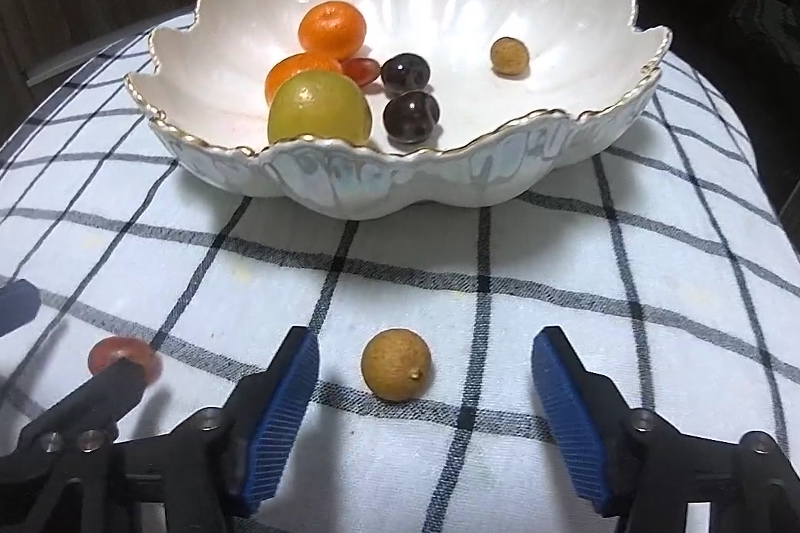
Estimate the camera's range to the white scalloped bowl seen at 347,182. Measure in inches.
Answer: 5.1 inches
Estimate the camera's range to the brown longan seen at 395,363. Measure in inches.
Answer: 4.9 inches
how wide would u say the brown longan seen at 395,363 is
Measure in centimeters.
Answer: 2.2 centimeters
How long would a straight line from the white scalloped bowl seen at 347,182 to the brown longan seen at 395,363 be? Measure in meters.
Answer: 0.056 meters
